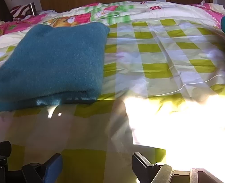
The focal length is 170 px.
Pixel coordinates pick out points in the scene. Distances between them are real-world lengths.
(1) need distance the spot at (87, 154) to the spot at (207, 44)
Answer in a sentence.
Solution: The distance of the spot at (87, 154) from the spot at (207, 44) is about 16.6 inches.
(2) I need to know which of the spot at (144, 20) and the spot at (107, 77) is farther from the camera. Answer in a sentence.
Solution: Ranking the spot at (144, 20) and the spot at (107, 77) by depth, the farther comes out as the spot at (144, 20).
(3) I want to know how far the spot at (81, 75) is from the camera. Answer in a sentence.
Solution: The distance between the lens and the spot at (81, 75) is 9.2 inches.
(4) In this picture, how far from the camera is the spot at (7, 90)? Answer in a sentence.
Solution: Measured from the camera, the spot at (7, 90) is 8.7 inches away.
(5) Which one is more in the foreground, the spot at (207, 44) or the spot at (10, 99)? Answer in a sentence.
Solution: The nearer to the camera, of the spot at (207, 44) and the spot at (10, 99), is the spot at (10, 99).
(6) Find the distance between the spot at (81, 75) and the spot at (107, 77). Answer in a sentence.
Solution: The spot at (81, 75) and the spot at (107, 77) are 3.3 inches apart.
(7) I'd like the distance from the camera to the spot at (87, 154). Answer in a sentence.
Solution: As far as I can tell, the spot at (87, 154) is 6.8 inches from the camera.
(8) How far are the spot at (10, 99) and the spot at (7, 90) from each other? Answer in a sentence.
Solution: The distance from the spot at (10, 99) to the spot at (7, 90) is 0.6 inches.
